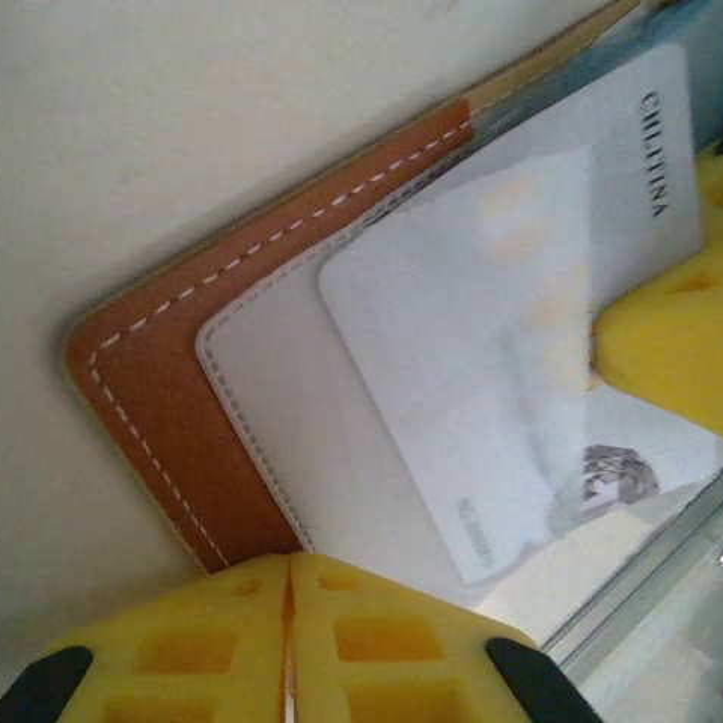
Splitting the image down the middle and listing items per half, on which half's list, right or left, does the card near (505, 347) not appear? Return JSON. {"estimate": "left"}
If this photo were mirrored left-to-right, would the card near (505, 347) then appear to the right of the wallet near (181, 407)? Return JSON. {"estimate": "no"}
